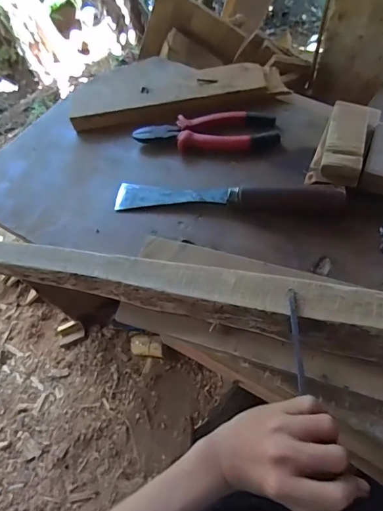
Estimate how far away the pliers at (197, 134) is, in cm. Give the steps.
Edges: (133, 132), (279, 132)
True size across the view ≈ 19.1 cm
Apparent size = 279 - 133 = 146 px
Focal length ≈ 390 px
Distance = focal length * true size / apparent size = 390 * 19.1 / 146 = 51.0 cm
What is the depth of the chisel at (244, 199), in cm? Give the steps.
Edges: (115, 198), (346, 196)
True size across the view ≈ 26.7 cm
Apparent size = sqrt((346 - 115)^2 + (198 - 196)^2) = 231 px
Distance = focal length * true size / apparent size = 390 * 26.7 / 231 = 45.1 cm
